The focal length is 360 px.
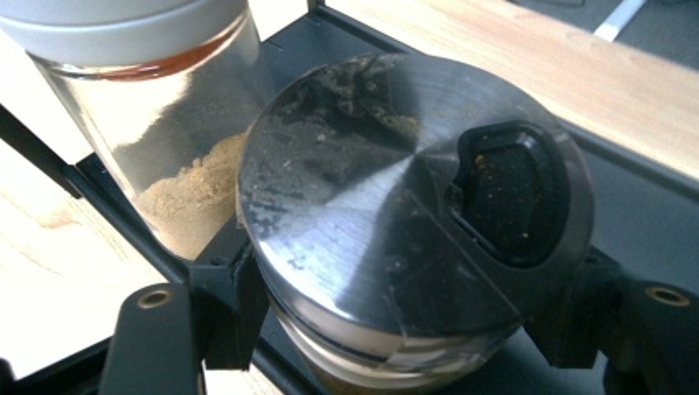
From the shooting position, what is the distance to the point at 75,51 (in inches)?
3.72

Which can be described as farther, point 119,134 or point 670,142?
point 670,142

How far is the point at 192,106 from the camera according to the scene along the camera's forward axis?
0.114 m

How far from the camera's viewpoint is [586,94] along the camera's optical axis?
24.5cm

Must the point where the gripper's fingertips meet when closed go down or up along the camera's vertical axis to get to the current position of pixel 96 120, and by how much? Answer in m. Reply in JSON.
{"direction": "up", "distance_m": 0.030}

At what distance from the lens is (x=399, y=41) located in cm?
26.9

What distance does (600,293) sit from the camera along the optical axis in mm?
72

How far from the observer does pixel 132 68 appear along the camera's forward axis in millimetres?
100

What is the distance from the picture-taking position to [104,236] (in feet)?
0.576

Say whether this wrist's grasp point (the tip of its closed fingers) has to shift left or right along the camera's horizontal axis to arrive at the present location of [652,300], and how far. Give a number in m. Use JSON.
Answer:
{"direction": "right", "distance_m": 0.046}

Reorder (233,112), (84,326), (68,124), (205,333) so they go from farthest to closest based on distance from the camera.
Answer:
1. (68,124)
2. (84,326)
3. (233,112)
4. (205,333)

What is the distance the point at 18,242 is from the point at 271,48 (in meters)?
0.187

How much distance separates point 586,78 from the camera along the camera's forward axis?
0.255 m

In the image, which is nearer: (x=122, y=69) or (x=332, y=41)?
(x=122, y=69)

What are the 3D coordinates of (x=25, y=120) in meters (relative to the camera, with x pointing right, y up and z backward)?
(-0.196, 0.047, -0.216)

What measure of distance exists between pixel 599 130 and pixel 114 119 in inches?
10.16

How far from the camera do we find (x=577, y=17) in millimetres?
1574

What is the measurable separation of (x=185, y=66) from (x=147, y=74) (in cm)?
1.1

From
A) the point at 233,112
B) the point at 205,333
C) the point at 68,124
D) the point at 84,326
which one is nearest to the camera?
the point at 205,333

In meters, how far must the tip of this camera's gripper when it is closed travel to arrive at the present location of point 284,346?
0.072

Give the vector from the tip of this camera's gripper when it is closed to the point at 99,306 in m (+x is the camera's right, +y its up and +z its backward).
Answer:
(-0.119, -0.042, -0.044)

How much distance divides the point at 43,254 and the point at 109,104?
11.0 cm

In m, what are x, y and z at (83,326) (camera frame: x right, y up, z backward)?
(-0.113, -0.055, -0.152)

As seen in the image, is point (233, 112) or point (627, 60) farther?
point (627, 60)

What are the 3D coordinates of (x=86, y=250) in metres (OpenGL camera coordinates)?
(-0.126, -0.026, -0.171)

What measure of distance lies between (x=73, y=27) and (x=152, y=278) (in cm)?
11.2

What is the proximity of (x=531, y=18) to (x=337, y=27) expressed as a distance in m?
0.163
